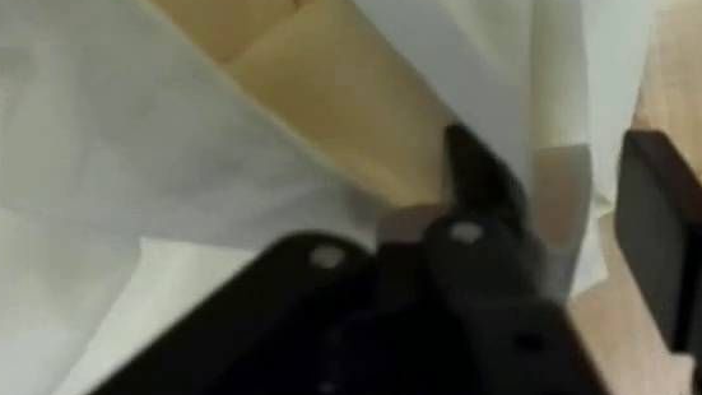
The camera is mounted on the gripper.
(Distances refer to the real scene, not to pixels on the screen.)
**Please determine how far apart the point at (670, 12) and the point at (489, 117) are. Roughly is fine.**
around 11 cm

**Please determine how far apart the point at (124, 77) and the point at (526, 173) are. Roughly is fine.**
around 8 cm

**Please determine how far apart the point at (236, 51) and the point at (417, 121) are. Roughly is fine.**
around 6 cm

